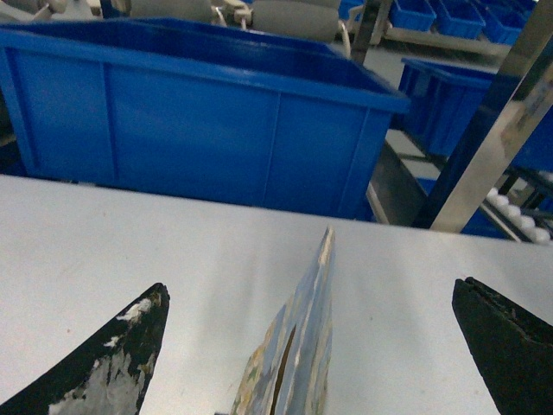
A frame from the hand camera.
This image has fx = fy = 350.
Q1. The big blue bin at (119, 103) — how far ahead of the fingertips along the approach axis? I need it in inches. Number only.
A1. 12.6

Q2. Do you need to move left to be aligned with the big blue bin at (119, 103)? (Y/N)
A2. Y

